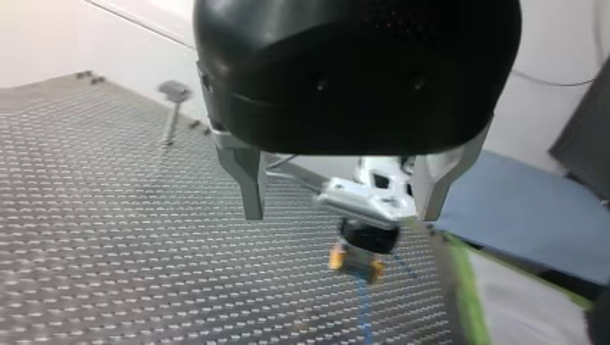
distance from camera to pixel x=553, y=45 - 1357 mm.
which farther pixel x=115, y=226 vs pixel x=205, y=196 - Pixel x=205, y=196.
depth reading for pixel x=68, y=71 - 1419 mm.
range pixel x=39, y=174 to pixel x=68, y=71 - 1032 mm.
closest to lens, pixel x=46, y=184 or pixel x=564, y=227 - Pixel x=46, y=184.
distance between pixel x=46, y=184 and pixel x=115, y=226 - 107 mm.
